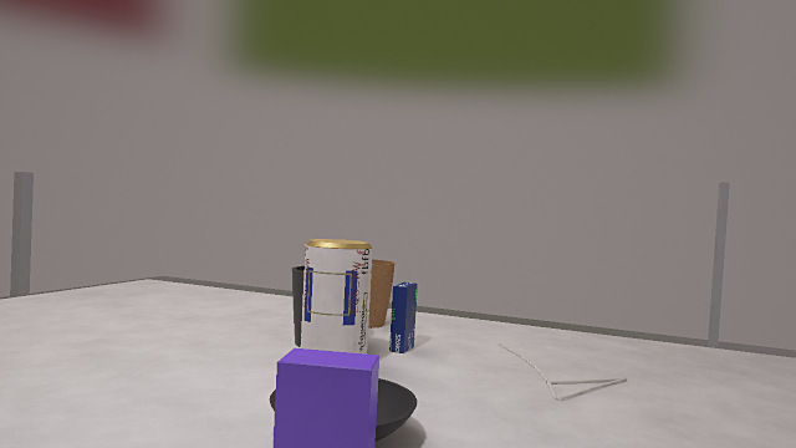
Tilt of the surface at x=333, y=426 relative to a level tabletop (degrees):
90
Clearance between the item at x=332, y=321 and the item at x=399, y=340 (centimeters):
4.4
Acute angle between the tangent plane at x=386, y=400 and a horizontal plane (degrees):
48
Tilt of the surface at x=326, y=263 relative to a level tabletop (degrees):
90
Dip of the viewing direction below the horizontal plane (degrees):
2
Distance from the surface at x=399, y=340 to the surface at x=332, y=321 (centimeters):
11.0
